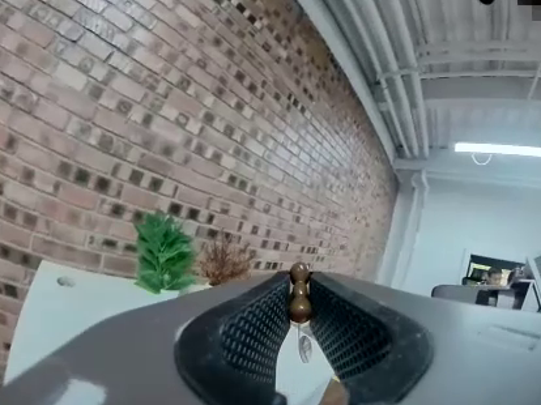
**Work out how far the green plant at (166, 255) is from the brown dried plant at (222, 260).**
That's roughly 20.2 centimetres.

